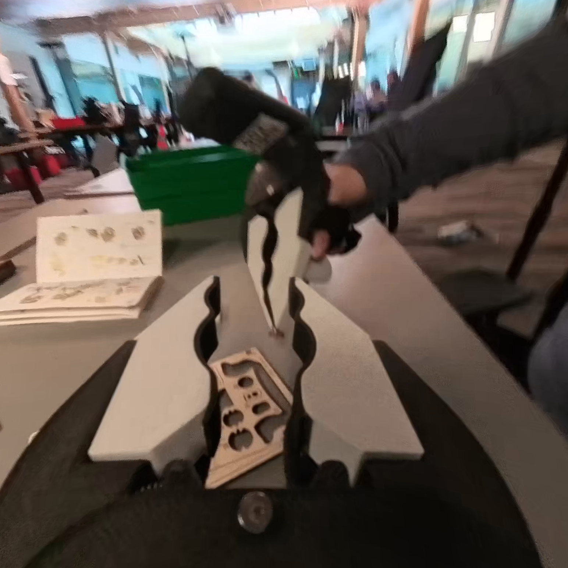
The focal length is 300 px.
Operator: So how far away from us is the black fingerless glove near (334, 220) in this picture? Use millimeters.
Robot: 224 mm
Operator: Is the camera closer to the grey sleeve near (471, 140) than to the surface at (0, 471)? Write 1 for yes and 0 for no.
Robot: 0
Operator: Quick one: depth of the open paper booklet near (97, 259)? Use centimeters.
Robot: 36.4 cm
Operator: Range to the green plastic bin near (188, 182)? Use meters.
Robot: 0.509 m
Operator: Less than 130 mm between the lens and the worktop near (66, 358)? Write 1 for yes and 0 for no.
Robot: 0
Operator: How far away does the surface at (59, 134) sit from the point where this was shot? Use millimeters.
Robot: 3781 mm
